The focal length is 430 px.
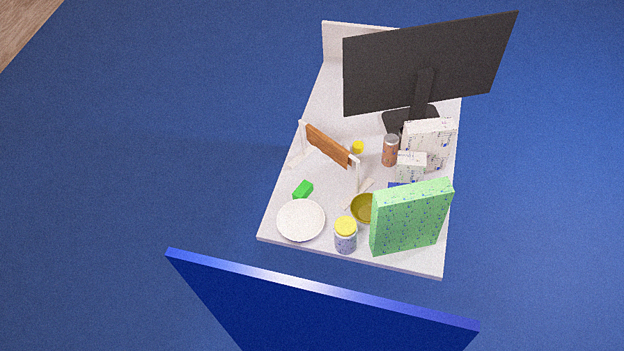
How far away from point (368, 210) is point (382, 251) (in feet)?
0.55

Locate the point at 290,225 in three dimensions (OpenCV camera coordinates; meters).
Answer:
(-0.074, 0.167, 1.429)

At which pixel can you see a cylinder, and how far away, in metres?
(358, 147), 1.570 metres

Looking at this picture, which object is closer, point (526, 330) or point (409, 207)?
point (409, 207)

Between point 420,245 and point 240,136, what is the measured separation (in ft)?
5.20

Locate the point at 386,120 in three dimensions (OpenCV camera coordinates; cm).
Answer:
(29.0, -21.4, 166.7)

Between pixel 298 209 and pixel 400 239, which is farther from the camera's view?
pixel 298 209

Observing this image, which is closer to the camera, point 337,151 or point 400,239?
point 400,239

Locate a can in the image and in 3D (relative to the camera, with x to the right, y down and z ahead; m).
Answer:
[390, 150], at (0.269, -0.087, 1.462)

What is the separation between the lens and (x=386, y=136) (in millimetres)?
1461

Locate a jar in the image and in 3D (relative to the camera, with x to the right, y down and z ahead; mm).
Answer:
[345,235], at (99, 175, 1250)

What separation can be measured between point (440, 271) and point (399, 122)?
0.61 metres

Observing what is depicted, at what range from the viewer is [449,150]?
1.44 m

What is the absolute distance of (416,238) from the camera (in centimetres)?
129.7

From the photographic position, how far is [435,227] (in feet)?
4.13

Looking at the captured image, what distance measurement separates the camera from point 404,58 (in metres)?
1.38

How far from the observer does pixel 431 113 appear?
167.2 centimetres

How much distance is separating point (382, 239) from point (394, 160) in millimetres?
366

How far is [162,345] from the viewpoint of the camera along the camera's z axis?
193.1 centimetres

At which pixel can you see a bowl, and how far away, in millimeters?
(300, 220), 1440 millimeters

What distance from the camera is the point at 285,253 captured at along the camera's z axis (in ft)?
7.08
